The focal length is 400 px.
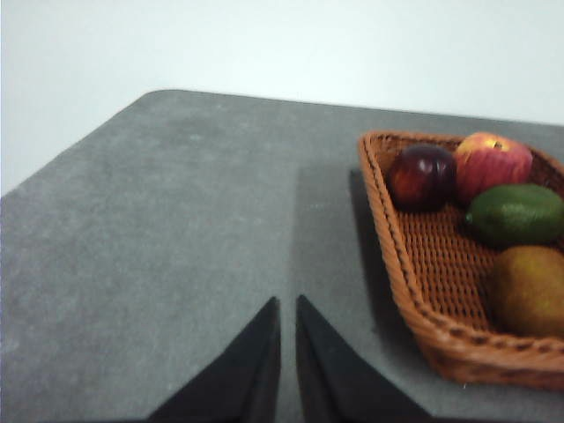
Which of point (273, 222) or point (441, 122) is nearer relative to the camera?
point (273, 222)

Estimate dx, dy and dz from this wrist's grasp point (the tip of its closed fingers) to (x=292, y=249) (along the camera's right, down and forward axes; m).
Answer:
(0.002, 0.003, 0.220)

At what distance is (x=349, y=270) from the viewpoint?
1.067 ft

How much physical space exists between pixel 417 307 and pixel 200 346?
133mm

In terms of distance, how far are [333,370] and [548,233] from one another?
1.040 ft

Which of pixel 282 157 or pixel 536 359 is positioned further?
pixel 282 157

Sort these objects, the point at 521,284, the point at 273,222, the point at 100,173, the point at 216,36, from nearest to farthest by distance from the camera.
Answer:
1. the point at 521,284
2. the point at 273,222
3. the point at 100,173
4. the point at 216,36

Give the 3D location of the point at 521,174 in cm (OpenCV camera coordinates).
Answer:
(20.9, -3.4, 36.1)

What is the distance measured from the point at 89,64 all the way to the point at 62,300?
0.54 m

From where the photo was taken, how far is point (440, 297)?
293 mm

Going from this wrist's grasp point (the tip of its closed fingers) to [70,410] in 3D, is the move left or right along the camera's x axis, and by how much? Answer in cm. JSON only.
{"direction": "left", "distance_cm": 11.6}

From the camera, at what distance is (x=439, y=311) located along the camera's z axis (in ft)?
0.92

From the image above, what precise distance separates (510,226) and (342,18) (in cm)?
46.1

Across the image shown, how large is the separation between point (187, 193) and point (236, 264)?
125 mm

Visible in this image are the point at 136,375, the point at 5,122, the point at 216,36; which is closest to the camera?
the point at 136,375

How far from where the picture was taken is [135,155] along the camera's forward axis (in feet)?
1.56

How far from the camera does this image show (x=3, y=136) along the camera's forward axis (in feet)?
2.43

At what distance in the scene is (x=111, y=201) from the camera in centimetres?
38.6

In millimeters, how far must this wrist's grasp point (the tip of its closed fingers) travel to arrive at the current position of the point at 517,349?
135

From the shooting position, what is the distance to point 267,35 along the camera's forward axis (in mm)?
658

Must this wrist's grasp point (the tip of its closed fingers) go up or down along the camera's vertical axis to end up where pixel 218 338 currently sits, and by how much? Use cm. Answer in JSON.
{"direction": "down", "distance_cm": 5.2}

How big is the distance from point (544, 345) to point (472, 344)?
0.116 ft

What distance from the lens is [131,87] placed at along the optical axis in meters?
0.70

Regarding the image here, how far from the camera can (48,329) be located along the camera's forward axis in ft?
0.83

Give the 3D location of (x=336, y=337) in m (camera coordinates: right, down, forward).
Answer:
(0.011, 0.030, 0.096)

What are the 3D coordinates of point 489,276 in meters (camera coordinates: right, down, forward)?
(0.158, 0.051, 0.317)

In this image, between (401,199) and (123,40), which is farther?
(123,40)
